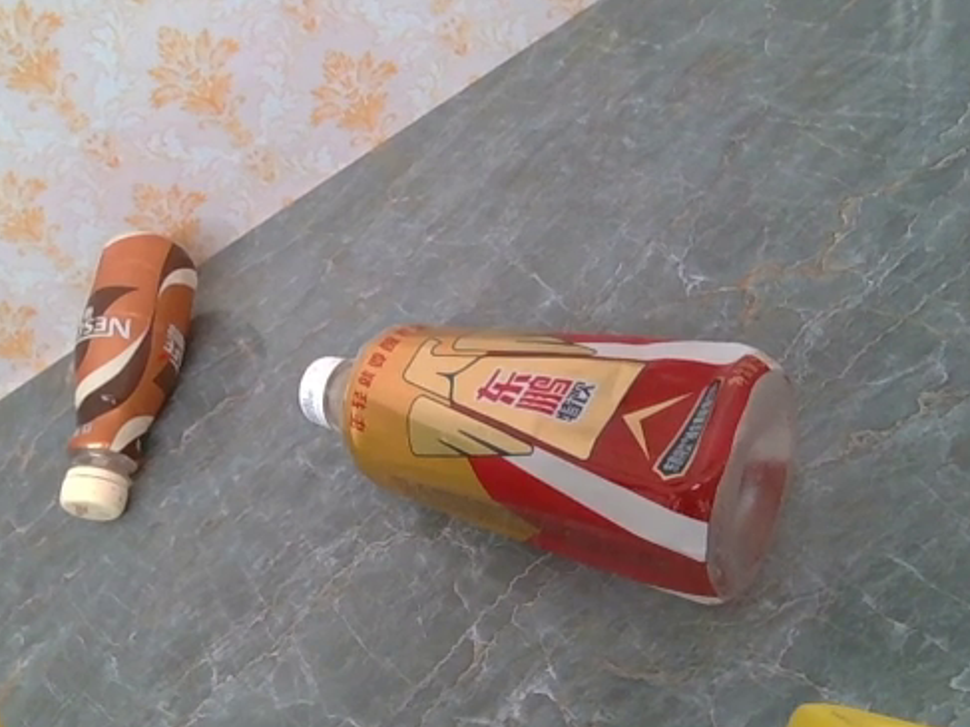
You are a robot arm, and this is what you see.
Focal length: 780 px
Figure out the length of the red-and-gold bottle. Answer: 5.8 inches
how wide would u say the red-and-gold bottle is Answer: 2.8 inches
